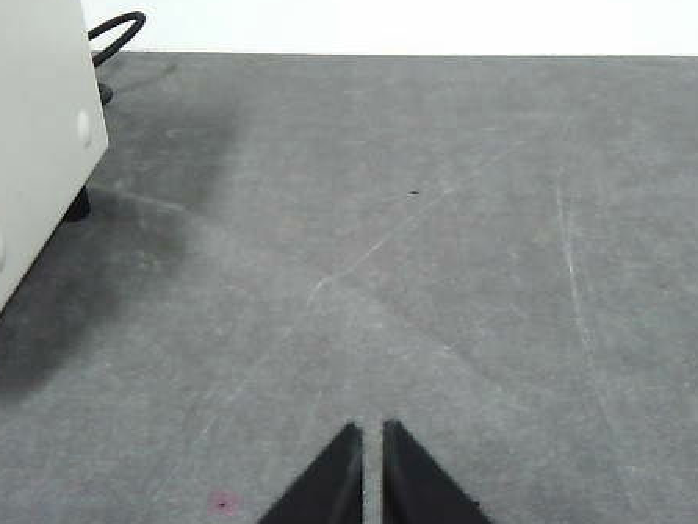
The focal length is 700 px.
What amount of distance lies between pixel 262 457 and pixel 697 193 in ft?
1.130

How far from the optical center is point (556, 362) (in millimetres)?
316

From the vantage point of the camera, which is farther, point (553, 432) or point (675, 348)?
point (675, 348)

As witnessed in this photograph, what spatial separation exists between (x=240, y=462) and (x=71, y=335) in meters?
0.113

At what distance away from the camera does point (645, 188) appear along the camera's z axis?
0.464 metres

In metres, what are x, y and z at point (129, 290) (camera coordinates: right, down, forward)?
(-0.110, 0.014, 0.357)

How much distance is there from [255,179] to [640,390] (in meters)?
0.272

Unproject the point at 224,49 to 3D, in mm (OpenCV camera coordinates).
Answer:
(-120, -205, 690)

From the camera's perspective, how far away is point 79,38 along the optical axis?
378 mm

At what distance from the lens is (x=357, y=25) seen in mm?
678

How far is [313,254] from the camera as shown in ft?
1.276

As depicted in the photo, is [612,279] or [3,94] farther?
[612,279]

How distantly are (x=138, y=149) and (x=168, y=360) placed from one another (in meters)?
0.232

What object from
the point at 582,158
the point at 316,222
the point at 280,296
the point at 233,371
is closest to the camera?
the point at 233,371

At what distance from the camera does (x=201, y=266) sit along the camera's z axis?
37.6 cm

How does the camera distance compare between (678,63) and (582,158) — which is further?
(678,63)

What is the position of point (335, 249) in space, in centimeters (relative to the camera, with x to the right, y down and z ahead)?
(-0.7, -0.7, 39.3)

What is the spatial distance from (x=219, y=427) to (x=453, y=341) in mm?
114

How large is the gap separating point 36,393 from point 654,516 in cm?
24.4

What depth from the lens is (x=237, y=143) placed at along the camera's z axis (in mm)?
513

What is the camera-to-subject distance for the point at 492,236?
0.407 meters

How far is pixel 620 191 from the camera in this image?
1.505ft

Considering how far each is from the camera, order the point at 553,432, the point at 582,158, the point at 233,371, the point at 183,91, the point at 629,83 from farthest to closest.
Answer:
the point at 629,83 > the point at 183,91 > the point at 582,158 > the point at 233,371 > the point at 553,432
